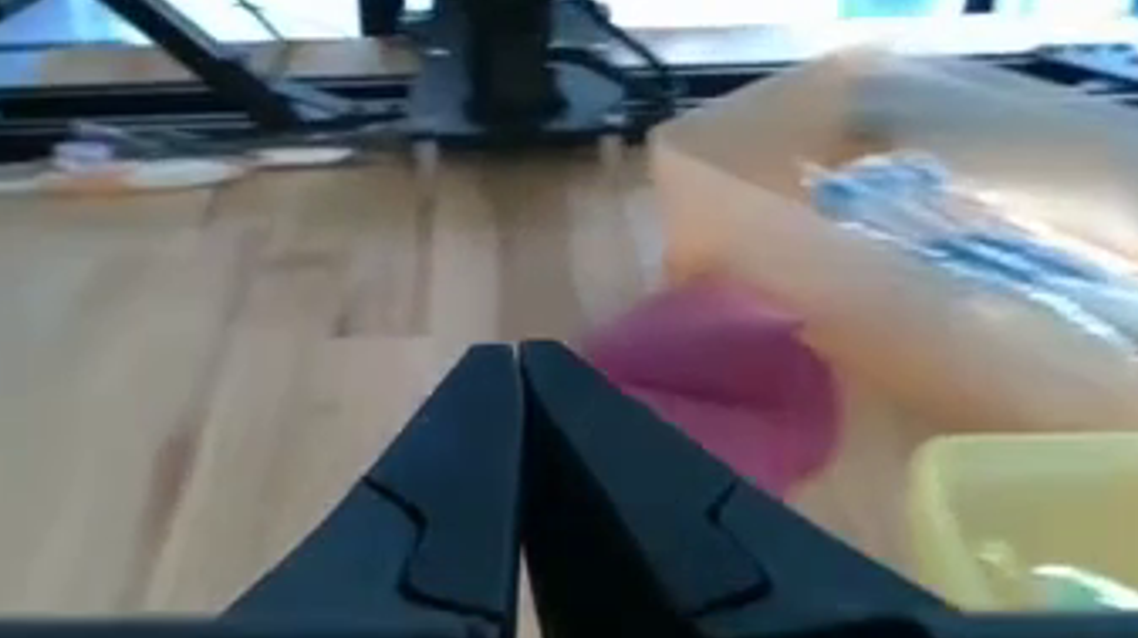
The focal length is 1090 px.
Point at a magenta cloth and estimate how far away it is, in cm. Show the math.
Location: (700, 356)
Edges: (638, 304), (835, 447)
Size in pixels = sqrt((835 - 638)^2 + (447 - 304)^2) = 243 px
Actual size ≈ 9.6 cm
Distance = focal length * actual size / size in pixels = 1090 * 9.6 / 243 = 43.1 cm
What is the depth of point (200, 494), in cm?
41.6
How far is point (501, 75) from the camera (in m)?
0.637
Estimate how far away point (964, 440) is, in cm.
32.1
